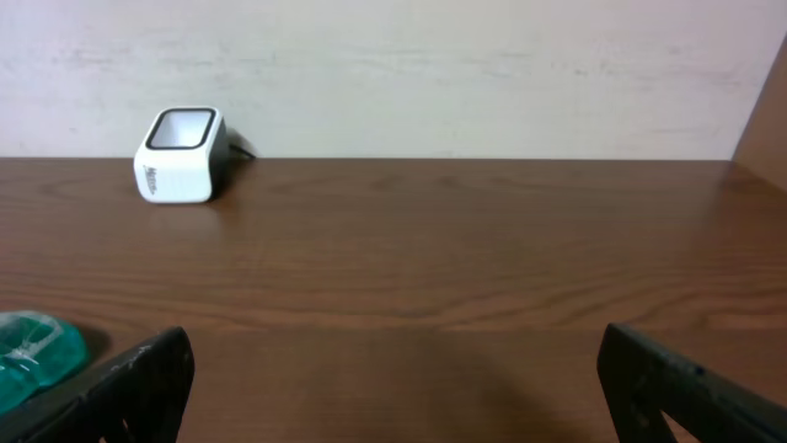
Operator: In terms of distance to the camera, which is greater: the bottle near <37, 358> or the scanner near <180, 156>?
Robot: scanner
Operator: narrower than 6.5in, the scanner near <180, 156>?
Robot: yes
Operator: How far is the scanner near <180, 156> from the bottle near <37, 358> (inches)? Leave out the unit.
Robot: 10.4
